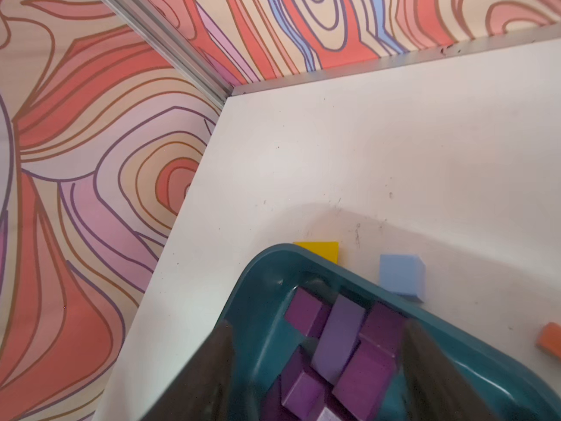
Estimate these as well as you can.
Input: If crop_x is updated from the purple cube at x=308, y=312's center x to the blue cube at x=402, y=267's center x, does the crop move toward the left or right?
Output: Right.
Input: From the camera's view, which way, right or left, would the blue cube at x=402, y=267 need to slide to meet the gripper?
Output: Left.
